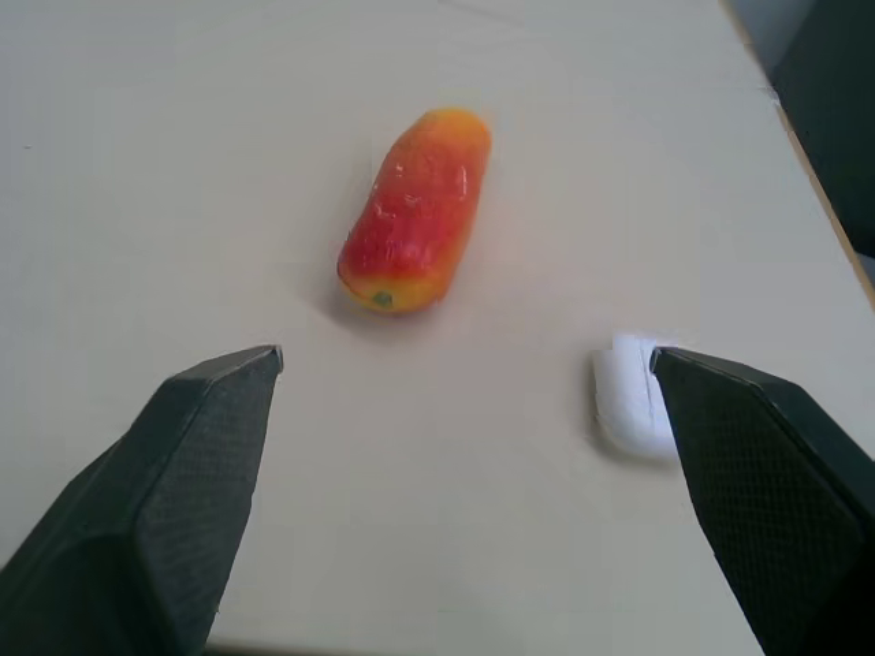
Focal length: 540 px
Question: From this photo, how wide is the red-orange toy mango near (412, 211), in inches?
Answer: From the image, the width of the red-orange toy mango near (412, 211) is estimated at 1.9in.

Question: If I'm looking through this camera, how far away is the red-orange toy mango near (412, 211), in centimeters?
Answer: The red-orange toy mango near (412, 211) has a depth from the camera of 22.7cm.

